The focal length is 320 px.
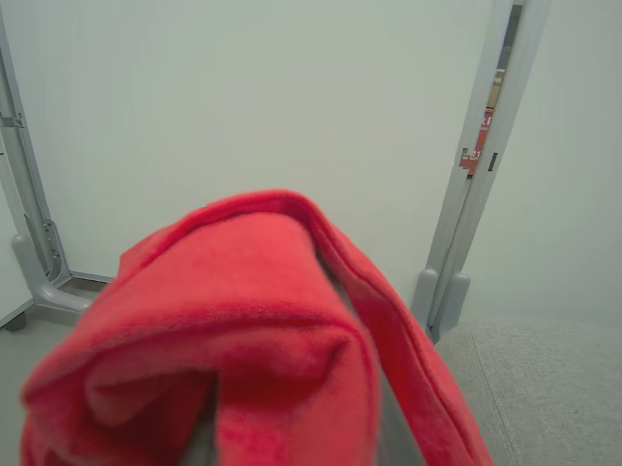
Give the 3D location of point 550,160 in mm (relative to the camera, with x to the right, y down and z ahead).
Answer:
(444, -134, 610)

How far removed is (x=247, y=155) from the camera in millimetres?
665

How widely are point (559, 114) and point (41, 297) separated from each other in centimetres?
117.2

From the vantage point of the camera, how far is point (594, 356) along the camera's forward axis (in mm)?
347

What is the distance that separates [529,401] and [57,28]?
38.24 inches

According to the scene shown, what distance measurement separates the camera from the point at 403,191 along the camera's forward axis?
2.178ft

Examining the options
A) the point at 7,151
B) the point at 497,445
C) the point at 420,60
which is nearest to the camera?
the point at 497,445

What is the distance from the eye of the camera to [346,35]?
55.9 centimetres

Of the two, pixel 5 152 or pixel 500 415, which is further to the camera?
pixel 5 152

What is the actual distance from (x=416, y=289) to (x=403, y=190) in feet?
0.780

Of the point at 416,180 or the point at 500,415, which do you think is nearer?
the point at 500,415

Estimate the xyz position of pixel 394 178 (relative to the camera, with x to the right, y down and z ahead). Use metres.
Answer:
(0.169, -0.109, 0.656)

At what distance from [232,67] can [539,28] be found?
52.9 centimetres

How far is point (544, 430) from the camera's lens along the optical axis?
27.9 cm

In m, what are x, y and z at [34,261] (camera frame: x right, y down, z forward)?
(-0.665, 0.070, 0.705)

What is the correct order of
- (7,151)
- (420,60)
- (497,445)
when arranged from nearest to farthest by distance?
(497,445) < (420,60) < (7,151)

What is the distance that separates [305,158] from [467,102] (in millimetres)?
312

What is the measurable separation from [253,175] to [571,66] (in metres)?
0.600

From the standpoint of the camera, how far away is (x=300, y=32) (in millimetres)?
562

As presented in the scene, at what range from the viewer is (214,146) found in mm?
666

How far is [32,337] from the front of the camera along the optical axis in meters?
0.727

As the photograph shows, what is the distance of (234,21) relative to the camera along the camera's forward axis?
562mm
